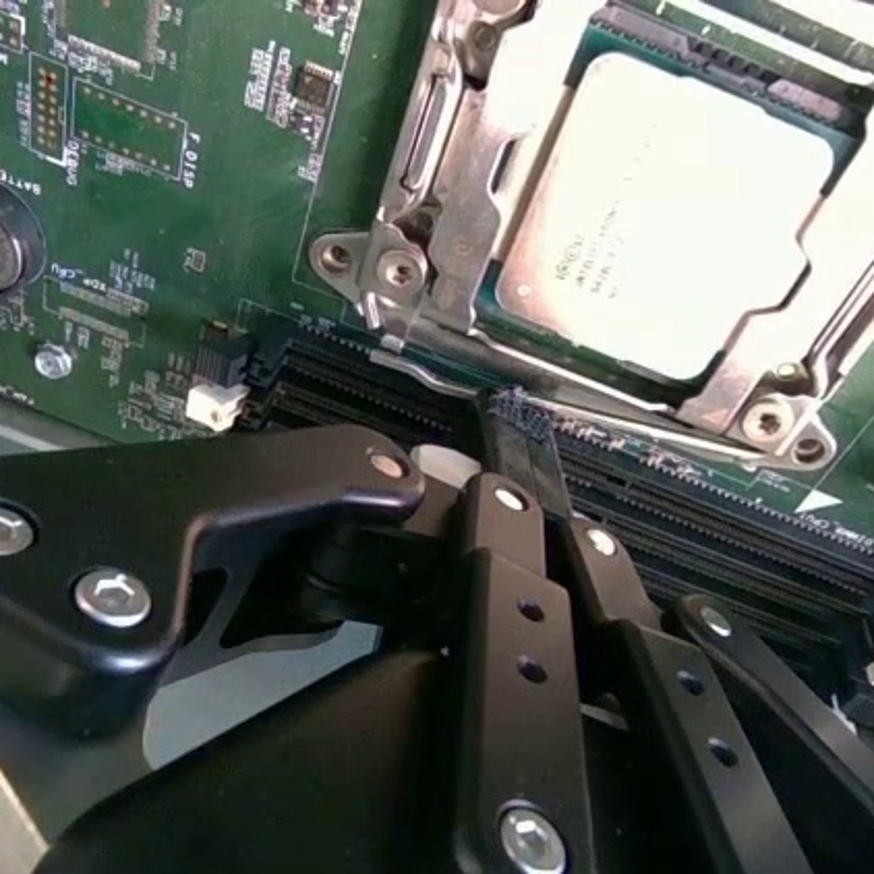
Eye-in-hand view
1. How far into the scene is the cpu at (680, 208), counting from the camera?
12 cm
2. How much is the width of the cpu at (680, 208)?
4 cm
